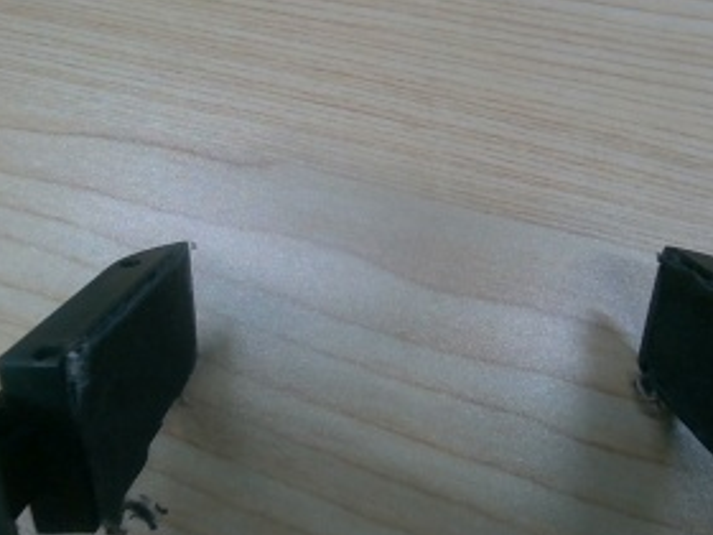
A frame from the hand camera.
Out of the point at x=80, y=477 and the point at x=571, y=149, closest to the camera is the point at x=80, y=477.
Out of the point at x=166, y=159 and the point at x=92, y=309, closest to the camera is the point at x=92, y=309.
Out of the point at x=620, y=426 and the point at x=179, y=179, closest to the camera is the point at x=620, y=426.
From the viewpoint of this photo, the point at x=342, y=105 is 13 centimeters away.
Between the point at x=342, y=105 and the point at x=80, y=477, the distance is 9 centimeters.
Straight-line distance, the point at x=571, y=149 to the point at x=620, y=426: 6 centimeters.
